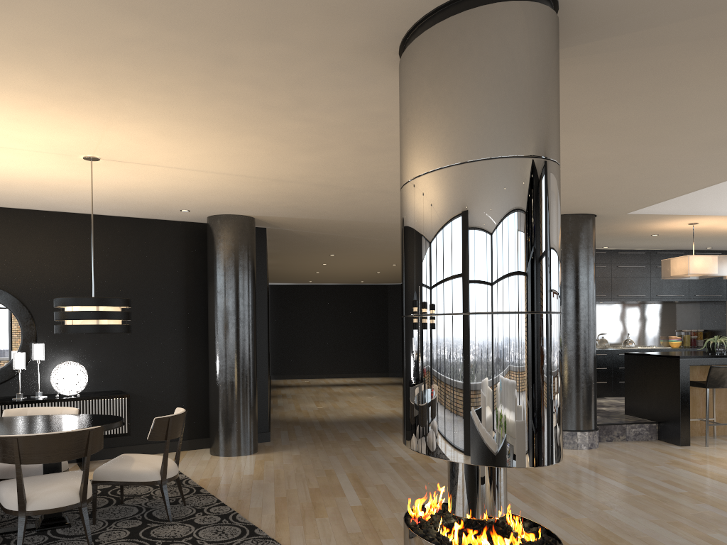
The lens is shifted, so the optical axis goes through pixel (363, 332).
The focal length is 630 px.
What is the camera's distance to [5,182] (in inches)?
215

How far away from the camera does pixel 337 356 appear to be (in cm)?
1819

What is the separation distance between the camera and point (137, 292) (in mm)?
7188

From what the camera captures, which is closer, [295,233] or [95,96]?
[95,96]

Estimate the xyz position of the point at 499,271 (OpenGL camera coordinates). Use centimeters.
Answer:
(52, 23, -239)

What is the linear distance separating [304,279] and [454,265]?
1399cm

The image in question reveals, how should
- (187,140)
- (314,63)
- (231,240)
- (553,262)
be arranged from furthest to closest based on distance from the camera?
(231,240) > (187,140) > (314,63) > (553,262)

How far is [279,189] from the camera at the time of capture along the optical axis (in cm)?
585

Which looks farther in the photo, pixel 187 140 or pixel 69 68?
pixel 187 140

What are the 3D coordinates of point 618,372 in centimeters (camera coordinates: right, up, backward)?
(431, -68, -1061)

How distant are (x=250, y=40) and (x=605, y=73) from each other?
1810mm

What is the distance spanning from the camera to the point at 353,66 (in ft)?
10.2

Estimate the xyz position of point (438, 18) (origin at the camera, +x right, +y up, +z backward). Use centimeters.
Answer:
(31, 129, -257)

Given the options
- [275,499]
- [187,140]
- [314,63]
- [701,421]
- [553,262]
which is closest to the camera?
[553,262]

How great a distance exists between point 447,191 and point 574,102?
1637mm

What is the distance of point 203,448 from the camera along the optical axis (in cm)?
756

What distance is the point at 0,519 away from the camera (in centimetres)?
472

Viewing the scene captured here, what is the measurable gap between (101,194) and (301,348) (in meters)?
12.2

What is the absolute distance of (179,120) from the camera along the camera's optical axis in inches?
153

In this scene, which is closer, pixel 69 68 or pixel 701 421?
pixel 69 68

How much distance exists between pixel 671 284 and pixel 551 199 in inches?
374

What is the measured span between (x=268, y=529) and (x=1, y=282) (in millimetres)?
4151

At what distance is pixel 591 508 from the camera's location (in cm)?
492
